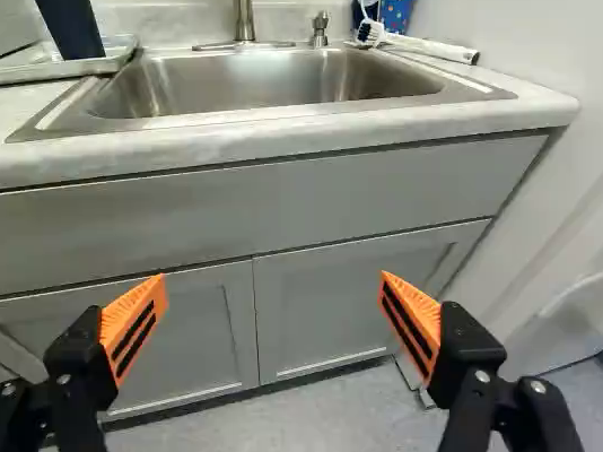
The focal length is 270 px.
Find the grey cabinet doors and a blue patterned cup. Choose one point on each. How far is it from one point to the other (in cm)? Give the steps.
Grey cabinet doors: pixel (321, 304), depth ≈ 61.4 cm
Blue patterned cup: pixel (399, 0), depth ≈ 62.2 cm
Difference across the image ≈ 72.9 cm
Depth difference = 62.2 - 61.4 = 0.8 cm
Straight-line distance = sqrt(difference across the image^2 + depth difference^2) = sqrt(72.9^2 + 0.8^2) = 72.9 cm
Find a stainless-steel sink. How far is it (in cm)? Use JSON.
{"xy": [236, 80], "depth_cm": 68.0}
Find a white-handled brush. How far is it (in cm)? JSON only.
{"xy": [429, 48], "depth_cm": 57.7}
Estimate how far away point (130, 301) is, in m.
0.146
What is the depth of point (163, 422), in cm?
79.4
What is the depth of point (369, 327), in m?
0.754
